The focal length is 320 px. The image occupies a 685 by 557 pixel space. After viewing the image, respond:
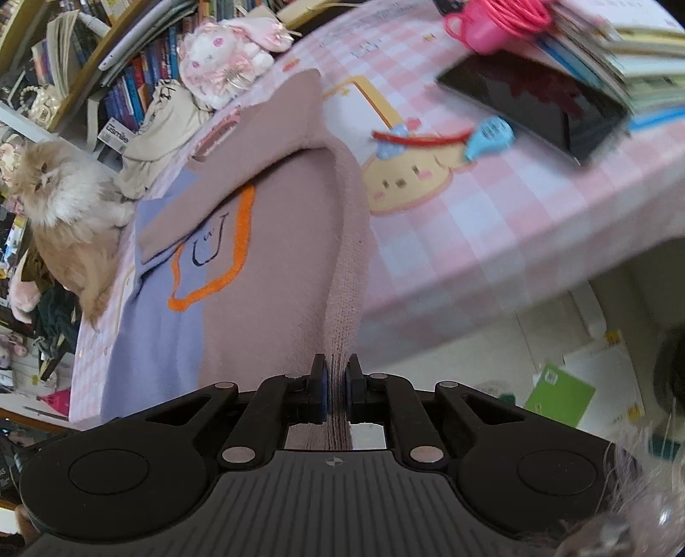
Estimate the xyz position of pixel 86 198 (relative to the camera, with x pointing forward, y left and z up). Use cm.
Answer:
(52.1, 52.2, 18.9)

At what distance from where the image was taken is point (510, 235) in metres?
0.16

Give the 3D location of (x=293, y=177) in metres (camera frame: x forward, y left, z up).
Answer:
(0.245, 0.030, 0.087)

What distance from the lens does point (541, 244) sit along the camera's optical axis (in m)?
0.15

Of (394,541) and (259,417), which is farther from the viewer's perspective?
(259,417)

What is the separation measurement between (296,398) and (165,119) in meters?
0.74

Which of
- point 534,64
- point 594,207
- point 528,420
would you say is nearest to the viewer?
point 528,420

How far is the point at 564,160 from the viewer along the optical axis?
149 millimetres

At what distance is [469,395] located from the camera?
8.0 cm

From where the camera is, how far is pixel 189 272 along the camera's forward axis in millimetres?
321

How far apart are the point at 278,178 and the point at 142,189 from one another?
0.58 metres

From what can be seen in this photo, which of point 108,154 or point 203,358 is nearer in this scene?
point 203,358

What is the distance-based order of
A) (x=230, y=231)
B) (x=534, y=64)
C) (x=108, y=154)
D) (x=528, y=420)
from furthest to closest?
(x=108, y=154)
(x=230, y=231)
(x=534, y=64)
(x=528, y=420)

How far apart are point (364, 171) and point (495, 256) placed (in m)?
0.13

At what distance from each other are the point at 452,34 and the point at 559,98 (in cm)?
11.7

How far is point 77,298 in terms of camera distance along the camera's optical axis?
70.9cm

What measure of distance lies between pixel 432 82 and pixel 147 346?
40.9 centimetres

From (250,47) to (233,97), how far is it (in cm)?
10.7

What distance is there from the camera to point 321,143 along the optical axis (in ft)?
0.78

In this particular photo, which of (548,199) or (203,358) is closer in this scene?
(548,199)

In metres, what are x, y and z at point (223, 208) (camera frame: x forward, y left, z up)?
(0.321, 0.114, 0.083)

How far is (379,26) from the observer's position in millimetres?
350

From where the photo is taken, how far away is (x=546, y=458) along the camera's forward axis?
0.157 feet
